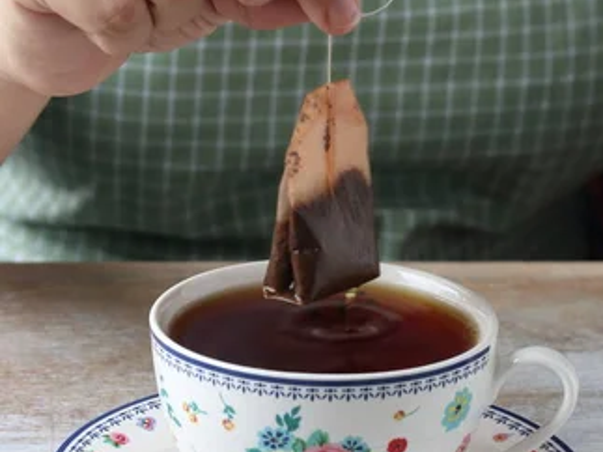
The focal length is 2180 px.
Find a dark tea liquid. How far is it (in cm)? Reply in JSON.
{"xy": [325, 329], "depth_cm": 62.8}
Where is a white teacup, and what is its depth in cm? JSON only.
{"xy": [336, 424], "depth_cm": 58.7}
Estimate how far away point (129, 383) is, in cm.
73.3
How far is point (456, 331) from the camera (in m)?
0.64
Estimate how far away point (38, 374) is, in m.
0.73
